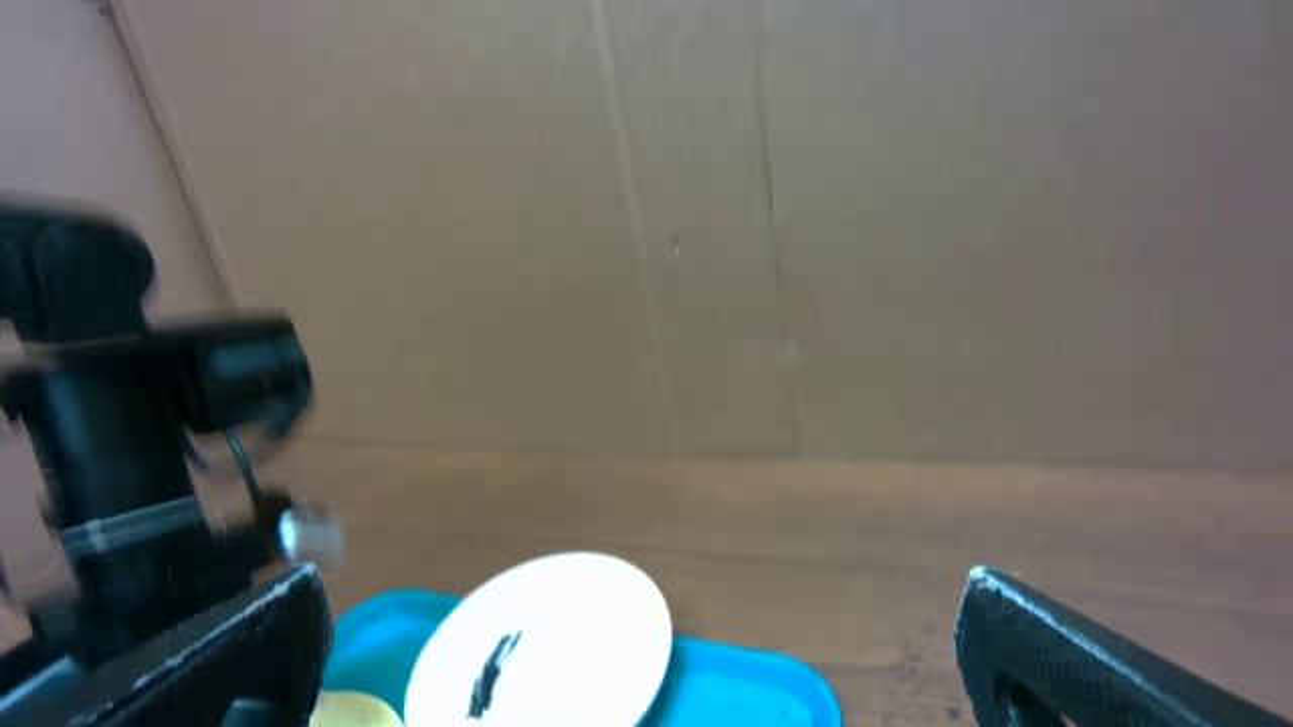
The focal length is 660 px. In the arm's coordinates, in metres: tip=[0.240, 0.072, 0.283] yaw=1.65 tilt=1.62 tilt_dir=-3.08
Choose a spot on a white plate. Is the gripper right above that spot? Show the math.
White plate: at (562, 618)
Spot straight below the gripper: below the picture
Gap right in the picture: about -0.117 m
Gap up in the picture: about 0.317 m
Picture right, in the arm's axes = (cos(yaw), sin(yaw)) = (cos(1.65), sin(1.65)) = (-0.079, 0.997)
Picture up, in the arm's axes = (-sin(yaw), cos(yaw)) = (-0.997, -0.079)
Move = gap right * picture right + gap up * picture up = -0.117 * (-0.079, 0.997) + 0.317 * (-0.997, -0.079) = (-0.307, -0.142) m
New position = tip + move = (0.240, 0.072) + (-0.307, -0.142) = (-0.067, -0.070) m
Distance to move = sqrt((-0.307)^2 + (-0.142)^2) = 0.338 m
Lined up (within 0.02 m)? 0.338 >= 0.02, so no
